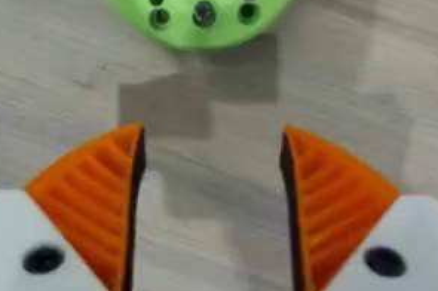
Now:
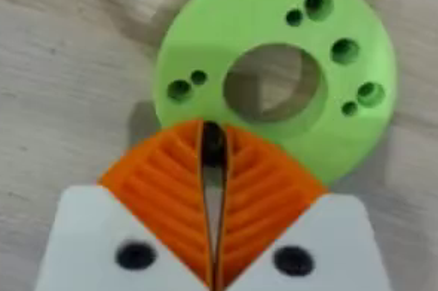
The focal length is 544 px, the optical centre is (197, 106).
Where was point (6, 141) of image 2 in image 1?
[20, 30]
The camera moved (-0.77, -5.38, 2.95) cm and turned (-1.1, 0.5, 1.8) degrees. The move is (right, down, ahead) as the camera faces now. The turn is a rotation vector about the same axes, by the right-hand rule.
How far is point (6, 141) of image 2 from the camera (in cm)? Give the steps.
Same point in image 1: (20, 30)
Lens distortion: small
With the camera's turn undone = (20, 30) rotated by (1.1, -0.5, -1.8) degrees = (12, 25)
Parallax in y = 25 - 141 = -116 px
Pixels from centre = 25 - 106 = -81 px
Depth = (focal length * move down - pixels from centre * move ahead) / parallax = (544 * (-5.38) - (-81) * 2.95) / (-116) = (-2926.72 - (-238.95)) / (-116) = -2687.77 / (-116) = 23.2 cm
